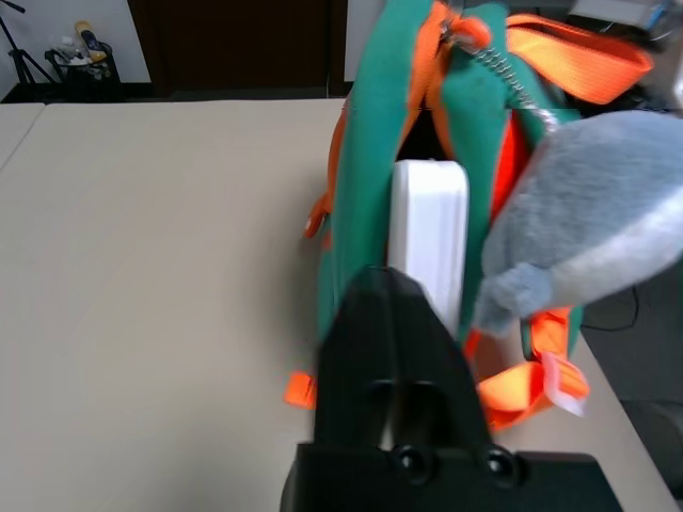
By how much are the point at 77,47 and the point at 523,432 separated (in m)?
2.277

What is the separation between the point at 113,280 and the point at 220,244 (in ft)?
0.347

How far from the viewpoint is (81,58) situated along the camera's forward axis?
1.853 m

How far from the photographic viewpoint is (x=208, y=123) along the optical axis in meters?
0.596

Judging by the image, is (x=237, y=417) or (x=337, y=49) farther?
(x=337, y=49)

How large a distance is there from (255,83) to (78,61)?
78.5cm

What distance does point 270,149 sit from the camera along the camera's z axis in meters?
0.558

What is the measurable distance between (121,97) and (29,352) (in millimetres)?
2067

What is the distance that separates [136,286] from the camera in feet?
1.309

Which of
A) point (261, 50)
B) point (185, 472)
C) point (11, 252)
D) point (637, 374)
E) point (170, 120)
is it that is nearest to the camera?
point (185, 472)

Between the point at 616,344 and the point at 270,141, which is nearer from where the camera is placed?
the point at 270,141

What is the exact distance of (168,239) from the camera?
442mm

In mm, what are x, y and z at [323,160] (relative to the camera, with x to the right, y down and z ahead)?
(-23, -126, 545)

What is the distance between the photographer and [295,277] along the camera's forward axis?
412mm

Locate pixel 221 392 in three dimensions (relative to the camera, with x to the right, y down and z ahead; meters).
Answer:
(-0.095, 0.106, 0.333)

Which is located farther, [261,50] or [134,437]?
[261,50]

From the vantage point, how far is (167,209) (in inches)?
18.59

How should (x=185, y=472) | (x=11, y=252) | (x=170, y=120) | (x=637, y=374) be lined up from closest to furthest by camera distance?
(x=185, y=472)
(x=11, y=252)
(x=170, y=120)
(x=637, y=374)

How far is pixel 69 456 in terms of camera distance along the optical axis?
300 mm

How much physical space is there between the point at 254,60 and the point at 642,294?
195.4 centimetres

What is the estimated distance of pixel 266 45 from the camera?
2015mm

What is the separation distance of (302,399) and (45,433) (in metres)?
0.191

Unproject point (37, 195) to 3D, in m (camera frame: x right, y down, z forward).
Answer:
(-0.350, -0.072, 0.482)
